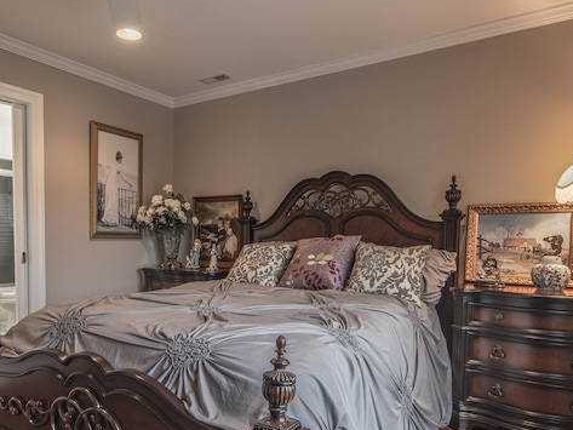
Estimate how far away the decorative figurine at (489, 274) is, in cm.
306.2
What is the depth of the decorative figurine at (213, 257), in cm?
418.4
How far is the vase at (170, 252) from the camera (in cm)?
437.1
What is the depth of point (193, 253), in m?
4.34
